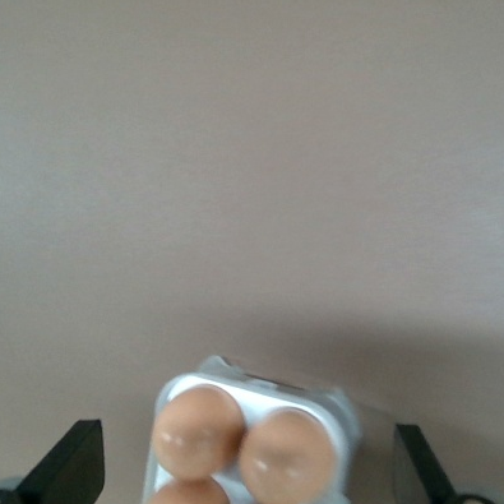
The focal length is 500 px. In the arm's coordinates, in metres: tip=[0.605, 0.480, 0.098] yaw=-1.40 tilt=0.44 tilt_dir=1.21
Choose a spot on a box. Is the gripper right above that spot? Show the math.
Box: at (246, 463)
Spot straight below the gripper: (309, 401)
Gap right in the image ≈ -0.017 m
Gap up in the image ≈ -0.019 m
Image right, in the arm's axes = (cos(yaw), sin(yaw)) = (cos(-1.40), sin(-1.40)) = (0.170, -0.985)
Image up, in the arm's axes = (-sin(yaw), cos(yaw)) = (0.985, 0.170)
Move = gap right × image right + gap up × image up = -0.017 × (0.170, -0.985) + (-0.019) × (0.985, 0.170) = (-0.022, 0.014) m
New position = tip + move = (0.605, 0.480) + (-0.022, 0.014) = (0.583, 0.494) m
Length of the move = √((-0.022)² + 0.014²) = 0.026 m
Lined up (within 0.02 m)? 0.026 ≥ 0.02, so no
